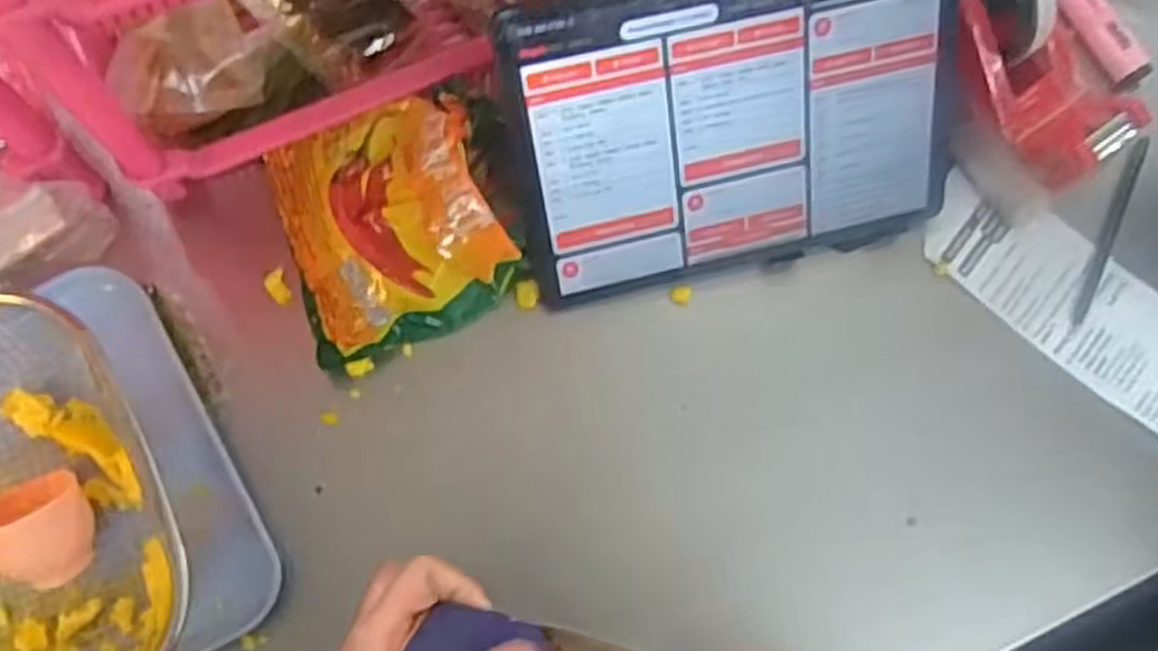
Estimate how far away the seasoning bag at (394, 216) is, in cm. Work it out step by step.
Edges: (371, 111), (434, 337)
True size ≈ 13.0 cm
Size in the image = √((434 - 371)² + (337 - 111)²) = 235 px
Focal length ≈ 900 px
Distance = focal length × true size / size in the image = 900 × 13.0 / 235 = 49.8 cm
